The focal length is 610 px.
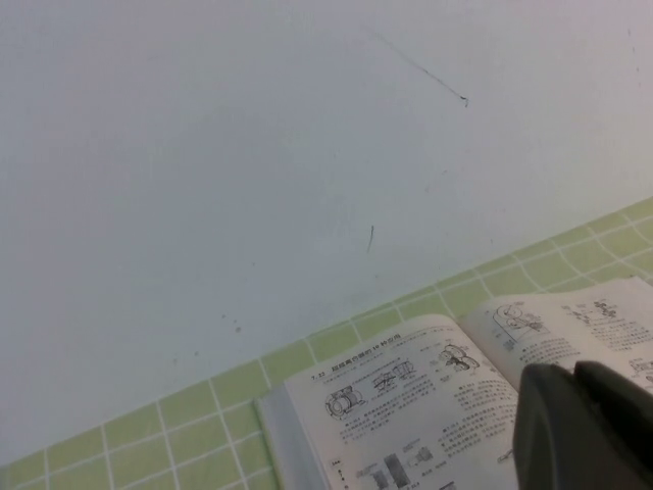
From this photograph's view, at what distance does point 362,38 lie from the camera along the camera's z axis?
48.8 cm

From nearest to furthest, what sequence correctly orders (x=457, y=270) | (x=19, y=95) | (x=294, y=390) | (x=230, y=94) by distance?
(x=19, y=95) → (x=230, y=94) → (x=294, y=390) → (x=457, y=270)

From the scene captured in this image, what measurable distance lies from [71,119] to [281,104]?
15.3 cm

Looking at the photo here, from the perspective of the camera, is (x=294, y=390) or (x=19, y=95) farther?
(x=294, y=390)

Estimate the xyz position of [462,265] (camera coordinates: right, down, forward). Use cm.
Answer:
(15.3, 1.4, 67.8)

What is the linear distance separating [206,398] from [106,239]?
19.0 cm

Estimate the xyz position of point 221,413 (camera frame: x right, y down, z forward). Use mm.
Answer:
(-92, 145, 558)

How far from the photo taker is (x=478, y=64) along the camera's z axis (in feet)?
1.82

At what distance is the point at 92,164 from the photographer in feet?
1.43

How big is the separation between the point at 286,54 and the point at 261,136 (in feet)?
0.21

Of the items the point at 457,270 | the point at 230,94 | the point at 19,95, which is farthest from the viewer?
the point at 457,270

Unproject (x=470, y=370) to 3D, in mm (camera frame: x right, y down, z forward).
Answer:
(122, 97, 512)

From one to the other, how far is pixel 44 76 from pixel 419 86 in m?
0.30

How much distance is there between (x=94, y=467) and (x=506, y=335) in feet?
1.24

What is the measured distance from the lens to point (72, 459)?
0.54m

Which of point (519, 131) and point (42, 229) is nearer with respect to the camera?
point (42, 229)

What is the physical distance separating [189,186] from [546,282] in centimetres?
39.5

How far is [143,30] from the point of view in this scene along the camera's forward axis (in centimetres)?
40.6

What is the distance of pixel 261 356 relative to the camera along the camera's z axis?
2.013 feet

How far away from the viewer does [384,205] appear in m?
0.59

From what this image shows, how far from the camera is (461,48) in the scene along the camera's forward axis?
53.8 cm

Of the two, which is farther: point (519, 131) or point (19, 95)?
point (519, 131)

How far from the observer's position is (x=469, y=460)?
0.44 m
